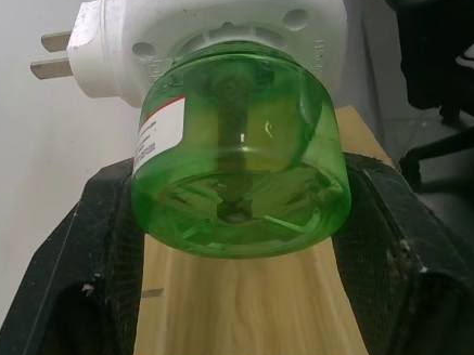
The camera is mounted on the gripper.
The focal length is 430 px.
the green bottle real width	3.7 cm
